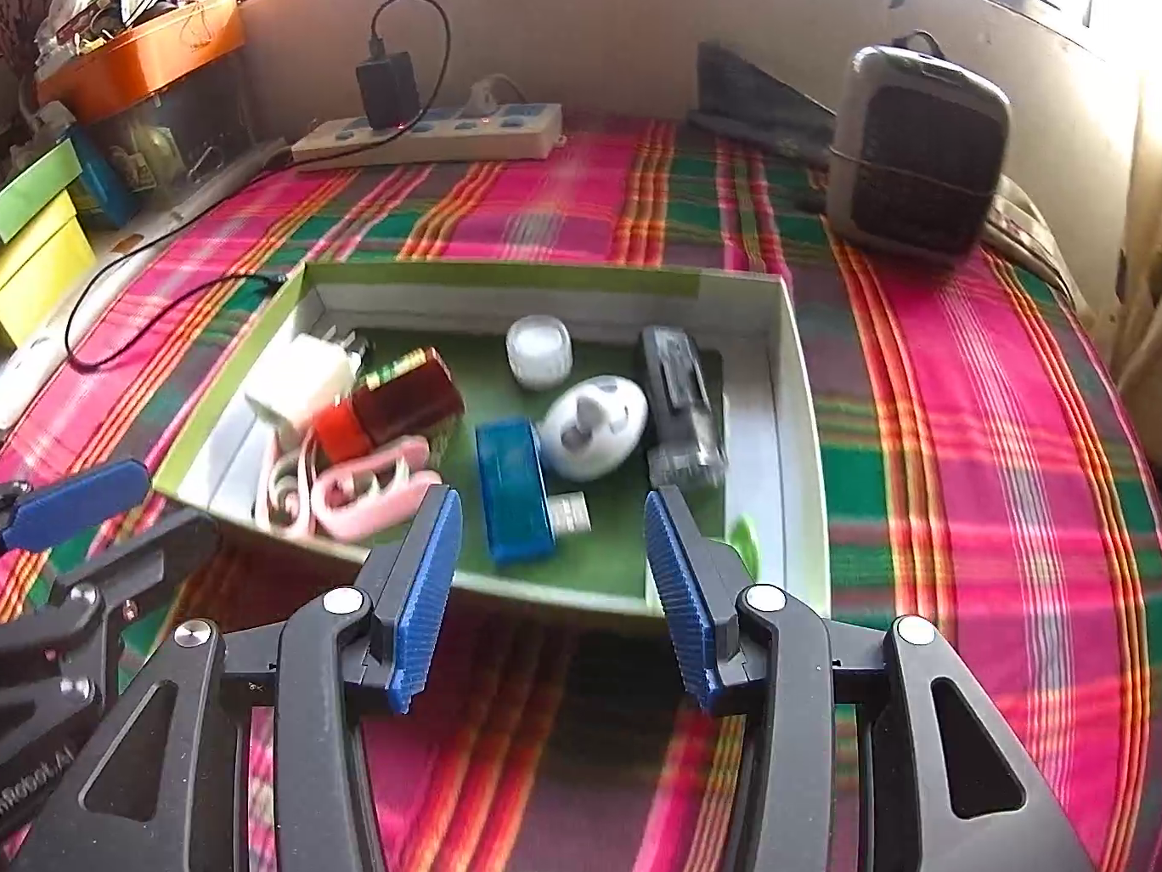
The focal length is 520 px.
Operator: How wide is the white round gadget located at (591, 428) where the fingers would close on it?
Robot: About 4 cm across.
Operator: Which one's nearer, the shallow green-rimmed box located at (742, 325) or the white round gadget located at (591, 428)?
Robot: Closer: the white round gadget
